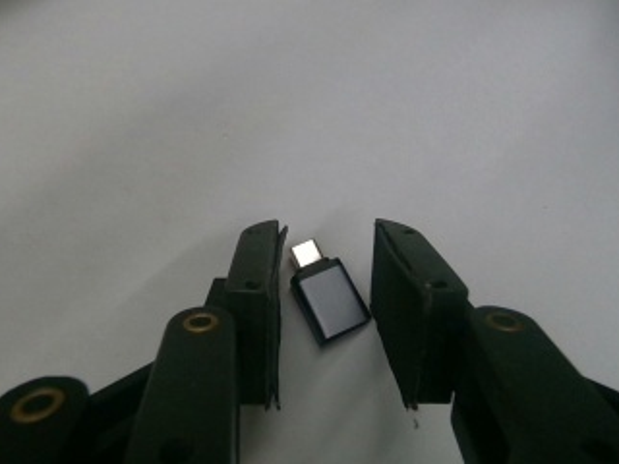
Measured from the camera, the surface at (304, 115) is 139 mm away.
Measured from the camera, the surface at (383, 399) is 104 mm away.
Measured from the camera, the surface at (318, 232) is 121 mm away.
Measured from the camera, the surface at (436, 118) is 146 mm away.
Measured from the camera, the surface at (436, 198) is 132 mm away.
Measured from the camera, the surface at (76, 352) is 98 mm away.
